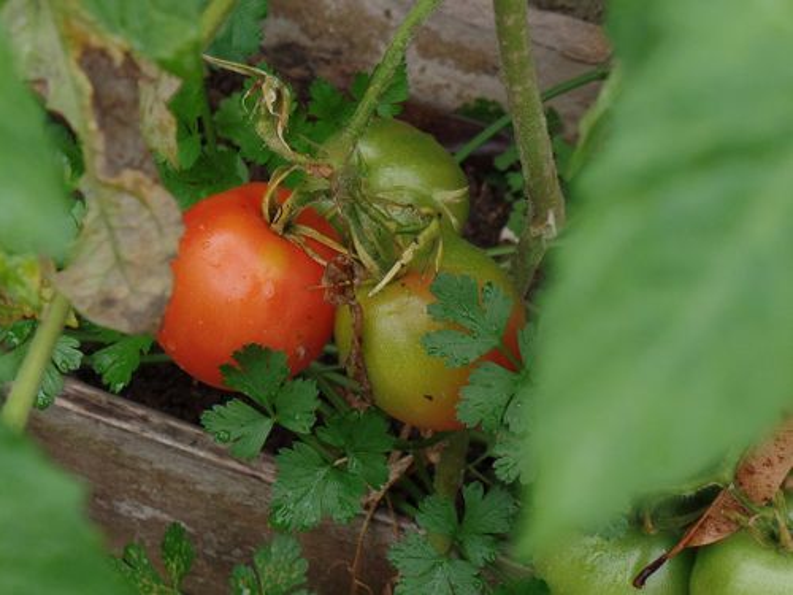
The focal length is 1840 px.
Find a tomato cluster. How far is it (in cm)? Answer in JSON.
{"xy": [292, 295], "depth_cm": 61.4}
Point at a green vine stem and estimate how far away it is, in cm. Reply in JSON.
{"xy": [544, 97], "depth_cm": 75.3}
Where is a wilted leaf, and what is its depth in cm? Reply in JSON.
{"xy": [124, 256], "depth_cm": 47.3}
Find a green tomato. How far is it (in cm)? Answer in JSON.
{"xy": [405, 332], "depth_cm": 62.1}
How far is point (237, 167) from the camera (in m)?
0.71
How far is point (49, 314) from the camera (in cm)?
49.1
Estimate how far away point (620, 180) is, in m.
0.36
